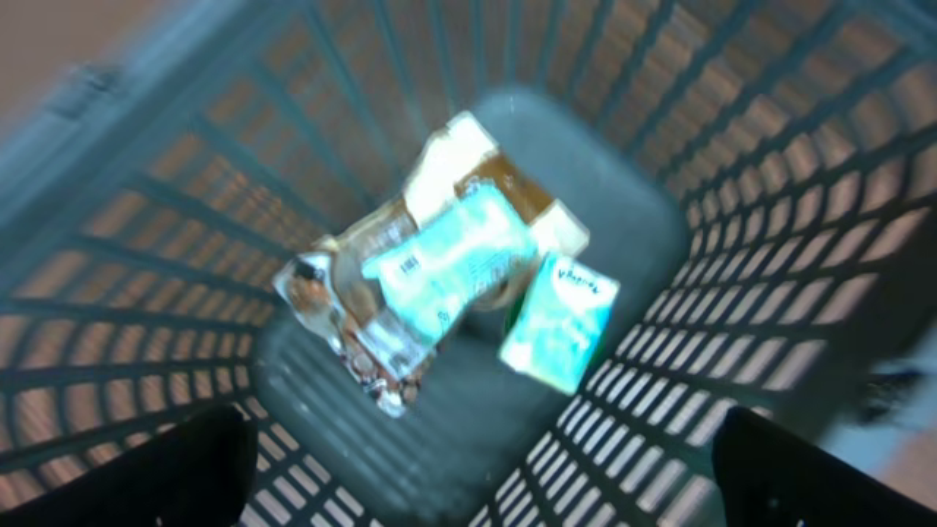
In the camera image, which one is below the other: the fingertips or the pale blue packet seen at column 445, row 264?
the fingertips
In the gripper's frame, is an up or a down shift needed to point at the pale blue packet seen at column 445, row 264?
down
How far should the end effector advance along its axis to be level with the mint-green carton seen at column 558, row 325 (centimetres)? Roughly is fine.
around 18 centimetres
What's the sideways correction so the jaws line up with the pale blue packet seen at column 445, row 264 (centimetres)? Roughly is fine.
2 centimetres left
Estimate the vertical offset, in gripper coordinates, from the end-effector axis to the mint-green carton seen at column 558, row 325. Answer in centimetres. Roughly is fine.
9 centimetres down
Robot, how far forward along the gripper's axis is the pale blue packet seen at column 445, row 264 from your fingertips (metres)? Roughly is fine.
around 0.27 metres
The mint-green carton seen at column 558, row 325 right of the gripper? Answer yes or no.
yes
